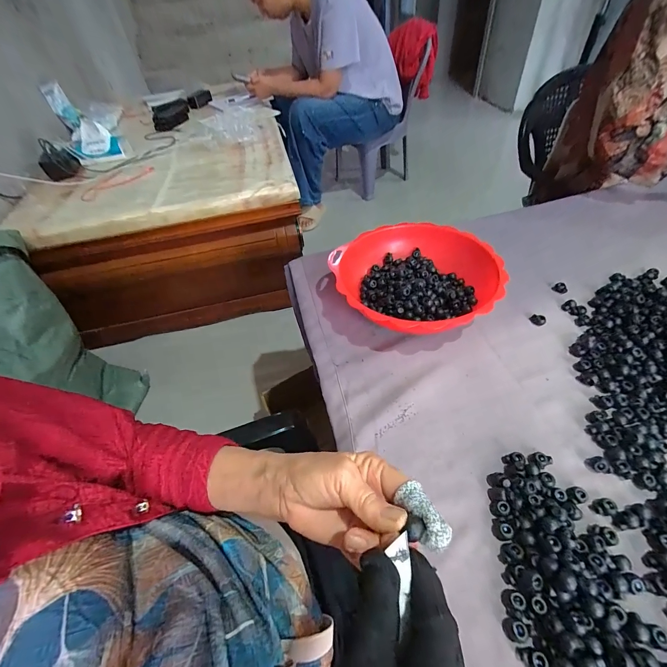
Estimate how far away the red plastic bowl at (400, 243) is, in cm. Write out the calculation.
Opposite edges: (334, 276), (509, 276)
Actual size ≈ 27.4 cm
Size in the image = 509 − 334 = 175 px
Focal length ≈ 340 px
Distance from the camera = focal length × actual size ÷ size in the image = 340 × 27.4 ÷ 175 = 53.2 cm
